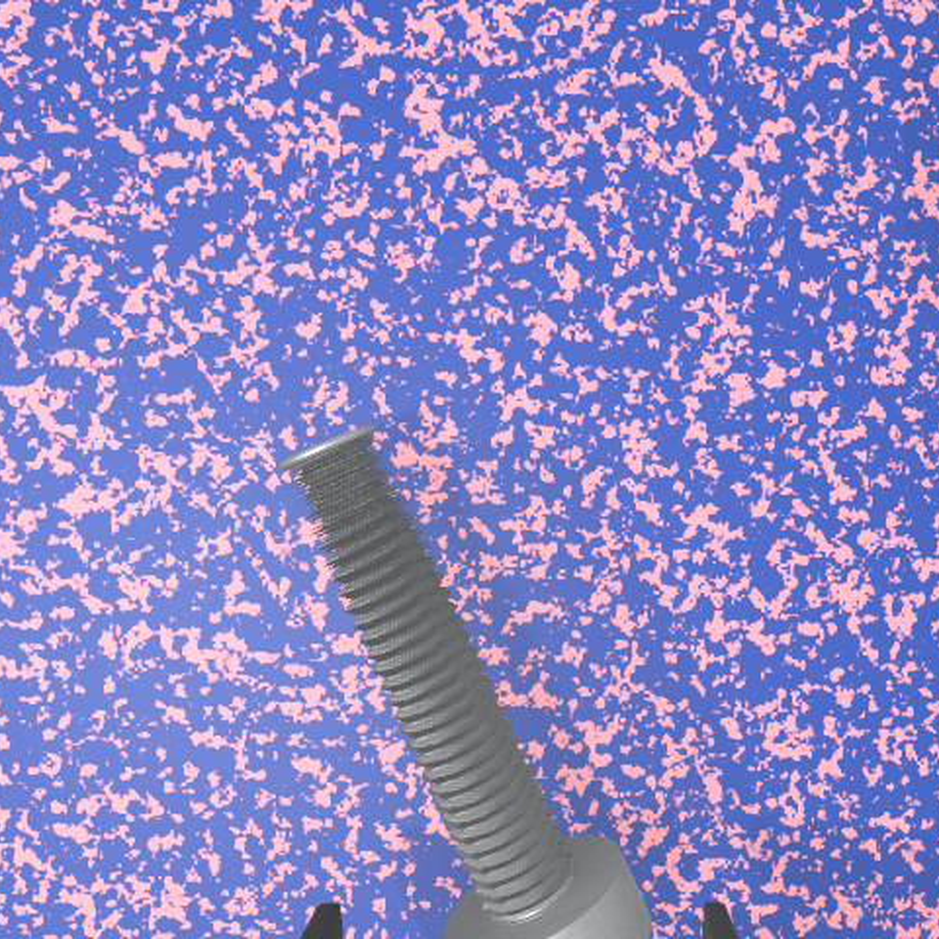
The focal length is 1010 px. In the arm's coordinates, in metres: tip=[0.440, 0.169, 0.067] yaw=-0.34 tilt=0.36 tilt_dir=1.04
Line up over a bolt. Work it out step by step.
Bolt: pixel (458, 720)
Where the gripper would land: (519, 857)
Gap right in the image ~ -0.006 m
Gap up in the image ~ 0.023 m
Image right, in the arm's axes = (cos(yaw), sin(yaw)) = (cos(-0.34), sin(-0.34)) = (0.943, -0.333)
Image up, in the arm's axes = (-sin(yaw), cos(yaw)) = (0.333, 0.943)
Move = gap right * image right + gap up * image up = -0.006 * (0.943, -0.333) + 0.023 * (0.333, 0.943) = (0.002, 0.024) m
Goal = tip + move = (0.440, 0.169) + (0.002, 0.024) = (0.442, 0.193) m
Distance to move = sqrt(0.002**2 + 0.024**2) = 0.024 m
Lined up before moving (within 0.02 m)? 0.024 >= 0.02, so no
